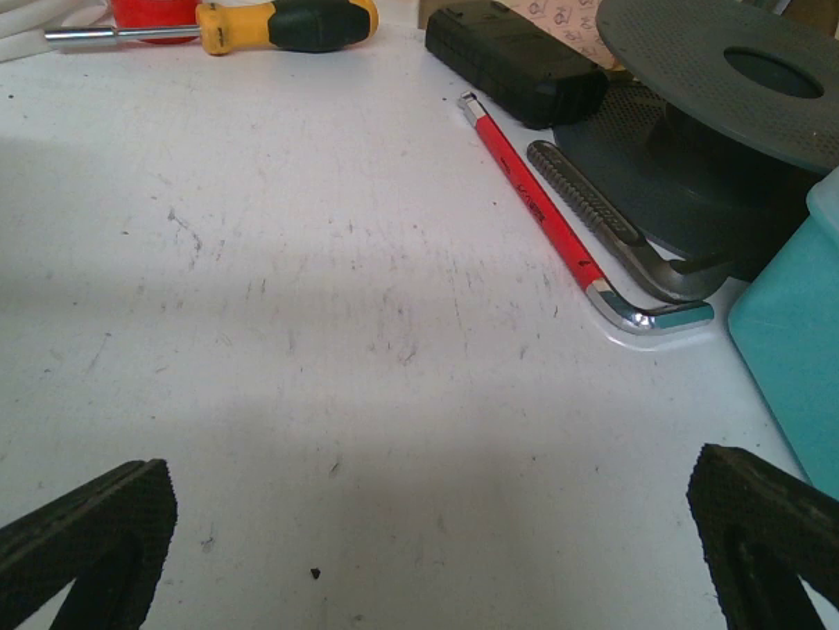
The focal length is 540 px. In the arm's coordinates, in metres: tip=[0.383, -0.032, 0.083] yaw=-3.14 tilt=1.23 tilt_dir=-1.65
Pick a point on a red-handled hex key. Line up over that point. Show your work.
Red-handled hex key: at (560, 235)
Spot straight below the gripper: (368, 590)
Gap right in the picture: about 0.077 m
Gap up in the picture: about 0.153 m
Picture right, in the arm's axes = (cos(yaw), sin(yaw)) = (cos(-3.14), sin(-3.14)) = (-1.000, -0.002)
Picture up, in the arm's axes = (-sin(yaw), cos(yaw)) = (0.002, -1.000)
Move = gap right * picture right + gap up * picture up = 0.077 * (-1.000, -0.002) + 0.153 * (0.002, -1.000) = (-0.077, -0.153) m
Target = tip + move = (0.383, -0.032) + (-0.077, -0.153) = (0.306, -0.185) m
Distance to move = sqrt((-0.077)^2 + (-0.153)^2) = 0.171 m
Lined up already (within 0.02 m)? 0.171 >= 0.02, so no
